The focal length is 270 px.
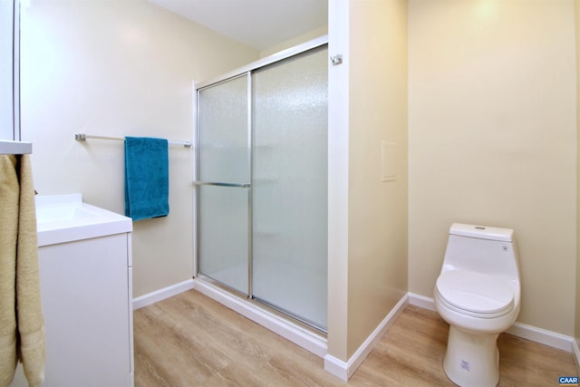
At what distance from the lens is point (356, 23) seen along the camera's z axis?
4.57 feet

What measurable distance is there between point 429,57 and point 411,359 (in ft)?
6.64

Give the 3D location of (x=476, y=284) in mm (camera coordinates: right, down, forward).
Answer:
(1030, 501, 1493)

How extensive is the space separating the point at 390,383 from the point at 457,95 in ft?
6.06

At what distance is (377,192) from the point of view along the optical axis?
166 centimetres

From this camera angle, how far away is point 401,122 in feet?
6.51

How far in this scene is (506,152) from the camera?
5.67 feet

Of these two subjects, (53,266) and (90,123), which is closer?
(53,266)

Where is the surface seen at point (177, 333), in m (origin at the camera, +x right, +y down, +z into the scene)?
(-0.74, 0.93, 1.78)

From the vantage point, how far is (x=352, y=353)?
1.46 m

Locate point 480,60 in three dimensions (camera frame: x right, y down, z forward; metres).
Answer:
(1.26, -0.88, 1.78)

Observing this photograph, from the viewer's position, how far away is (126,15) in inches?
77.0

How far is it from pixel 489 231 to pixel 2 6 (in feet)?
7.33

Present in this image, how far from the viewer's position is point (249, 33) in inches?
102

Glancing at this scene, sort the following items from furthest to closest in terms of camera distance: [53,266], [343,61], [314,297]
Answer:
[314,297]
[343,61]
[53,266]

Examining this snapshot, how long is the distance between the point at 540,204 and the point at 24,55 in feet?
10.4

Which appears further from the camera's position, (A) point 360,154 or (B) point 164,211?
(B) point 164,211

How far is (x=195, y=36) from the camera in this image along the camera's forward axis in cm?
237

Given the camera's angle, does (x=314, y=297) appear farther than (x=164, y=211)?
No

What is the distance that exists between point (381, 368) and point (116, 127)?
7.59ft

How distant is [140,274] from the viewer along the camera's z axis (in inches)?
82.8

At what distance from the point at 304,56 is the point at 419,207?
4.55 feet

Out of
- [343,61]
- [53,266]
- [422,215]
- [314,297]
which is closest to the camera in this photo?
[53,266]
